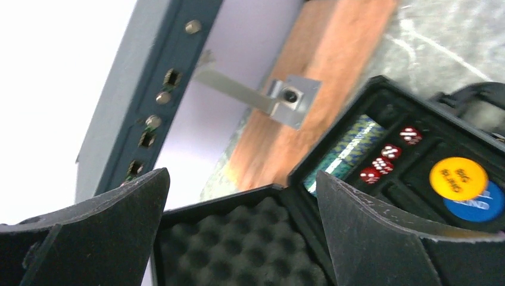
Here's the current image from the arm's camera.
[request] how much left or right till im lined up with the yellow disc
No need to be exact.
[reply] 235 millimetres to the right
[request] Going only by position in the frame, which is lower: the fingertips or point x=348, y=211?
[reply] point x=348, y=211
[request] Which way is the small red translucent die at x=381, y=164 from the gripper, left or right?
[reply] right
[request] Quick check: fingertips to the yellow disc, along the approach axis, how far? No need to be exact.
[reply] 73 millimetres
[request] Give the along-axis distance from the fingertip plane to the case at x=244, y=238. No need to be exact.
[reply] 45 millimetres
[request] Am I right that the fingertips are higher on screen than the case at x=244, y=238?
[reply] yep
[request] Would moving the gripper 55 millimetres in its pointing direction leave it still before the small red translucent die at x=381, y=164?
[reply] yep
